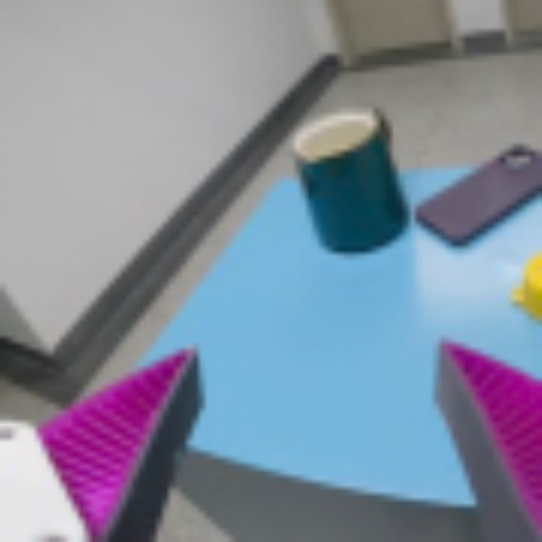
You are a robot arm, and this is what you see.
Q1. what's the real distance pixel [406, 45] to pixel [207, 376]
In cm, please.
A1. 372 centimeters

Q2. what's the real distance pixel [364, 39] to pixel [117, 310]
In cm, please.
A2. 279 centimeters

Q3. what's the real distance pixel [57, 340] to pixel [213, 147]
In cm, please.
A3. 134 centimeters

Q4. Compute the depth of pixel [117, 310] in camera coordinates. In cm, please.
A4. 216 centimeters

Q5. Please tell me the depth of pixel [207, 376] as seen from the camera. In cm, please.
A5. 47 centimeters

